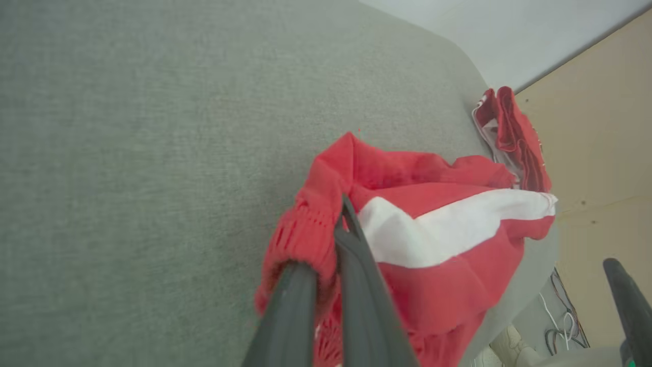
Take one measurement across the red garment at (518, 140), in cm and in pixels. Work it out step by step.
True span ≈ 5.9 cm
Opposite edges: (494, 154), (535, 131)
Apparent span = sqrt((535 - 494)^2 + (154 - 131)^2) = 47 px
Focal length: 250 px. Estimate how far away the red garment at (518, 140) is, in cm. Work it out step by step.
Depth = focal length * true span / apparent span = 250 * 5.9 / 47 = 31.4 cm
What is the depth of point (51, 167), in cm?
10.5
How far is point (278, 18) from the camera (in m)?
0.223
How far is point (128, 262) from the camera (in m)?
0.111
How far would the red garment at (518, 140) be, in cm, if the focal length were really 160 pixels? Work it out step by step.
Depth = focal length * true span / apparent span = 160 * 5.9 / 47 = 20.1 cm
